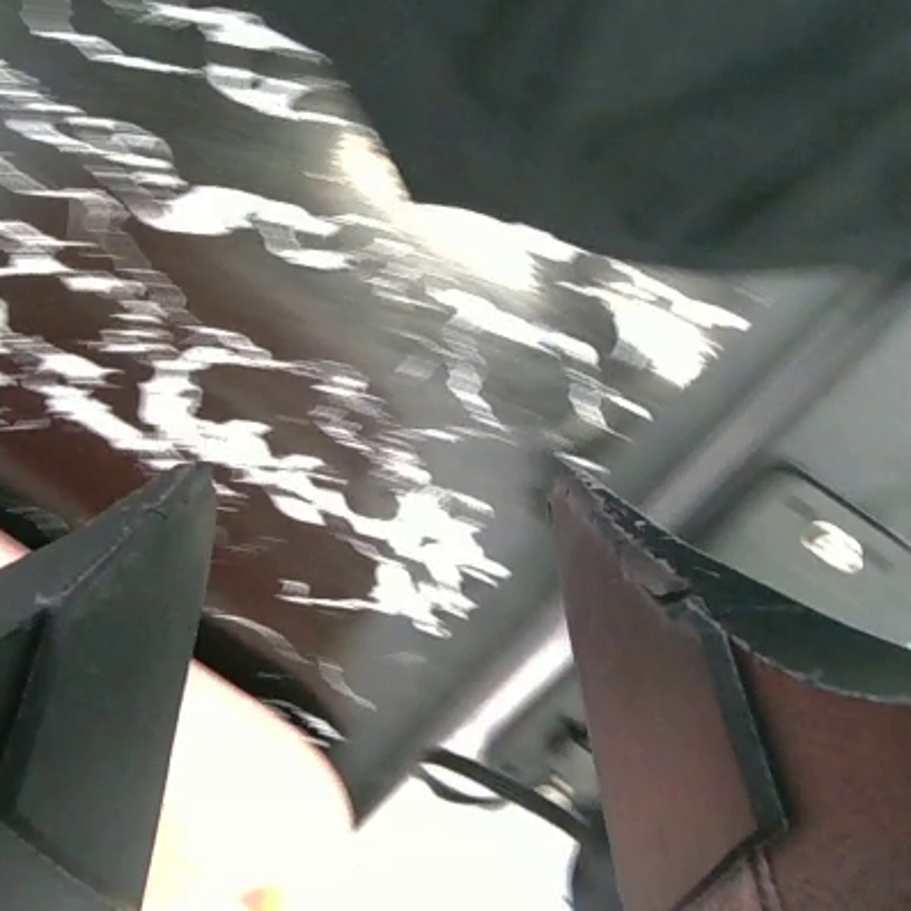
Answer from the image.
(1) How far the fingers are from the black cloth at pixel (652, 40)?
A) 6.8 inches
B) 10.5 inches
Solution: A
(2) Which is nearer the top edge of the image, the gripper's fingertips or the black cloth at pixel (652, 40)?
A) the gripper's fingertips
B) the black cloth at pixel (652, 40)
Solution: B
